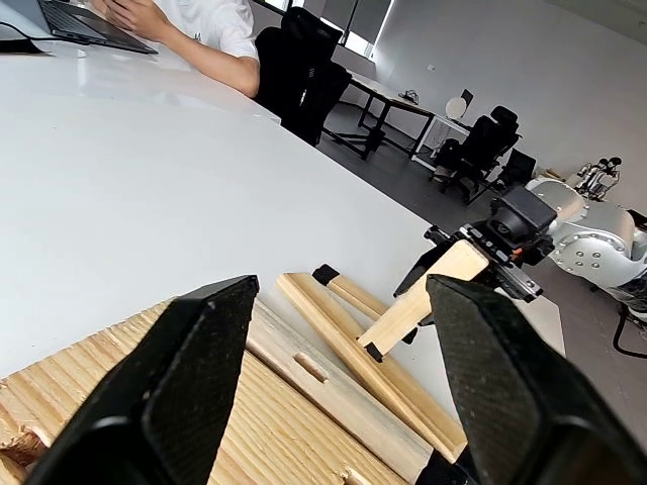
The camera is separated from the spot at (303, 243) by 16 in.
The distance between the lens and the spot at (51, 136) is 14 in.
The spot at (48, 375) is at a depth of 6 in.
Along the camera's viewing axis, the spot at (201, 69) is 31 in out.
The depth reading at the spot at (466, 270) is 9 in.
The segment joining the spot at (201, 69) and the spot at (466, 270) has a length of 35 in.
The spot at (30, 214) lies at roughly 11 in from the camera.
